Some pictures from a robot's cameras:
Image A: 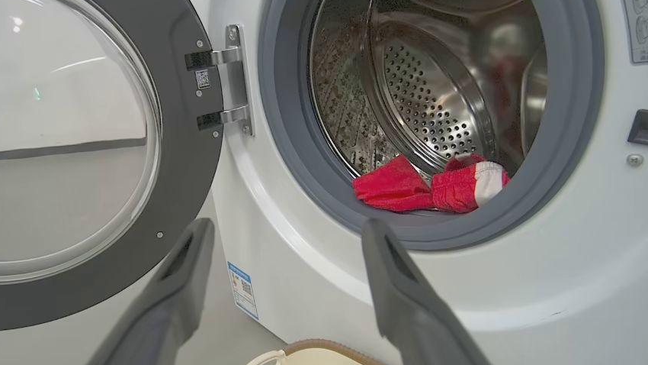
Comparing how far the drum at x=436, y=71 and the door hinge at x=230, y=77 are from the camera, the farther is the drum.
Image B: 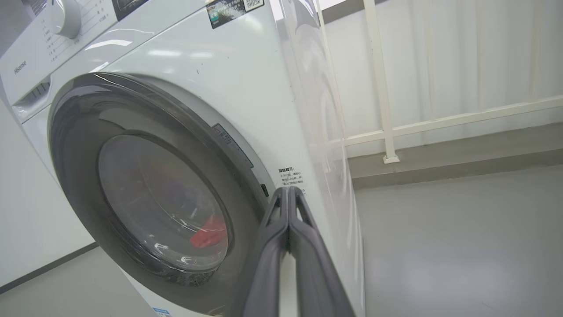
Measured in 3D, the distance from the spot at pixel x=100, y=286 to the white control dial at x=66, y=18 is 124 centimeters.
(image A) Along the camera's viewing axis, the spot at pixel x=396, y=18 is 64 centimeters out.
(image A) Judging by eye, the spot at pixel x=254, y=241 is 55 centimeters from the camera.
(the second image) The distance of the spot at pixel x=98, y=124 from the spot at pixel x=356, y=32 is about 101 centimeters.
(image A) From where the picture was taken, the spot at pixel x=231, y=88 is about 46 centimeters away.
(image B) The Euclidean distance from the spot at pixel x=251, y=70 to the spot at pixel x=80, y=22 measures 27 centimeters.
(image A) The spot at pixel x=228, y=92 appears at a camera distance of 46 centimeters.
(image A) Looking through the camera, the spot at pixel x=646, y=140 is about 25 centimeters away.
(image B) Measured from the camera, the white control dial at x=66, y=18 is 28 centimeters away.
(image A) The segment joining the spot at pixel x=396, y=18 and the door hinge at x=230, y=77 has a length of 34 centimeters.
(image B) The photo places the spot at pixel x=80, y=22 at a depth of 29 centimeters.
